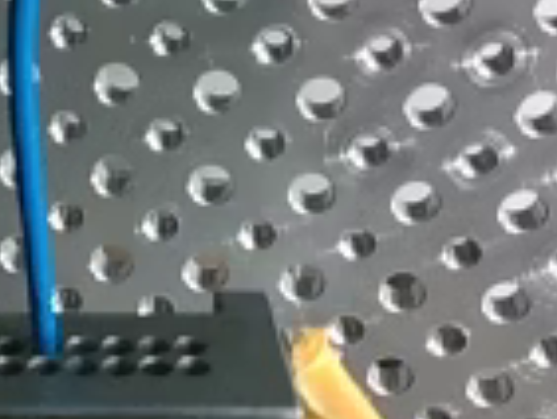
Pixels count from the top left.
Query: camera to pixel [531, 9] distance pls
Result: Its depth is about 228 millimeters.
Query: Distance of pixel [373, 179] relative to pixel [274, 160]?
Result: Straight line: 20 millimeters.
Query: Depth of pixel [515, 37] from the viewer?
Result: Somewhere near 230 millimeters.
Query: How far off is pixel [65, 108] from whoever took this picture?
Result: The camera is 237 millimeters from pixel [65, 108].
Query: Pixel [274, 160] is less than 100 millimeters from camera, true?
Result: No
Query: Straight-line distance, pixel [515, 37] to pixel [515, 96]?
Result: 12 millimeters or so.
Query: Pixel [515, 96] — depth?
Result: It's roughly 235 millimeters from the lens.
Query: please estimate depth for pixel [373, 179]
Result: Its depth is about 242 millimeters.
